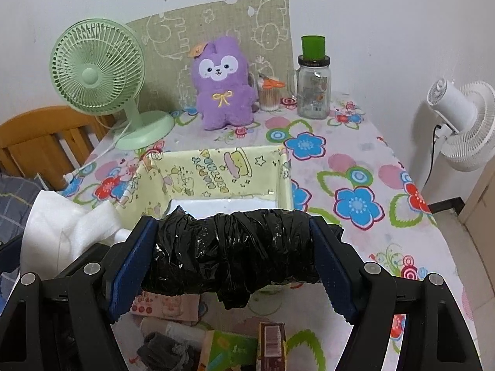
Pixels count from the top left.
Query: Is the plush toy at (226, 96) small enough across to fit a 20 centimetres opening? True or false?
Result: True.
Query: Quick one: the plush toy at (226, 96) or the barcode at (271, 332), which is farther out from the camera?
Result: plush toy
